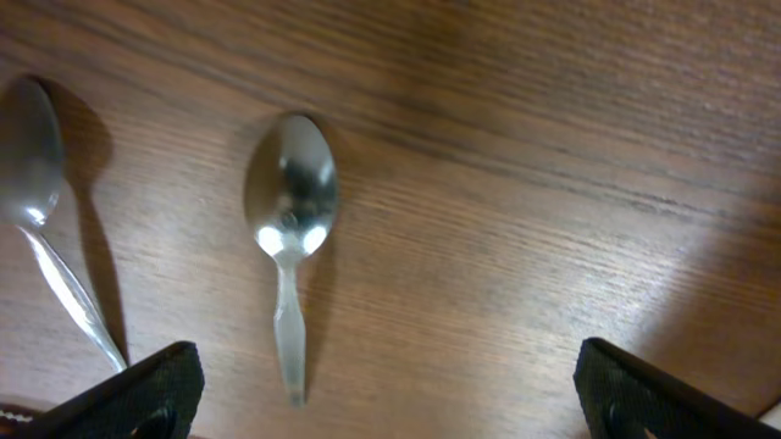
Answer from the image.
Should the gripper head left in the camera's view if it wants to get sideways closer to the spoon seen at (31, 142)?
Yes

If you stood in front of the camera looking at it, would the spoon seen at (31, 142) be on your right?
Yes

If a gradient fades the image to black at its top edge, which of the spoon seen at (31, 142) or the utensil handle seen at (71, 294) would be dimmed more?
The spoon

